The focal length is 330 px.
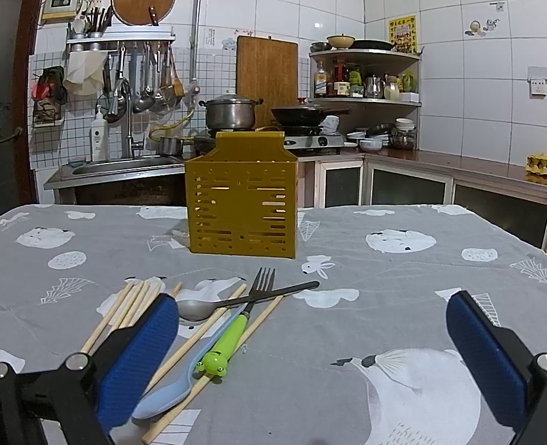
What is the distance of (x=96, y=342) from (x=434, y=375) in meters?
0.29

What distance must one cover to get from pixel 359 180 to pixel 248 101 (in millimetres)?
734

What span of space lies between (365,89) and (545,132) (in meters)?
1.17

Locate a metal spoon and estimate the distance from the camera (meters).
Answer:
[204,308], 0.316 meters

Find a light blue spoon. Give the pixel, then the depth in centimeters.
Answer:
(167, 398), 19.9 centimeters

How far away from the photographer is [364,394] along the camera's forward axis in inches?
8.13

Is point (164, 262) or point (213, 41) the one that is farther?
point (213, 41)

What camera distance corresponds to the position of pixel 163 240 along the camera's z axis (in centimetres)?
49.7

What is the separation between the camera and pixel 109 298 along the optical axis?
33.0 centimetres

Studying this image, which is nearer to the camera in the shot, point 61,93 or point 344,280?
point 344,280

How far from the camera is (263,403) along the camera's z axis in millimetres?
204

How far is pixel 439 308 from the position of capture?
0.30m

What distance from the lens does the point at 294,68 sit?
195.6cm

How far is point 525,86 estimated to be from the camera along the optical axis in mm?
1253

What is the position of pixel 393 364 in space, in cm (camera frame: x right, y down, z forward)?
(9.4, 11.7, 23.3)

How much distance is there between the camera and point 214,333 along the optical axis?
28.2 centimetres

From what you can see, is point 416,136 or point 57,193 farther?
point 416,136

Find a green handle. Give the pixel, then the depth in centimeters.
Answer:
[238, 321], 28.6 centimeters

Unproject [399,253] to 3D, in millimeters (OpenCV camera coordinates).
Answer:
(181, 46, 444)

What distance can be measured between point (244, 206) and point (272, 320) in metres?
0.18
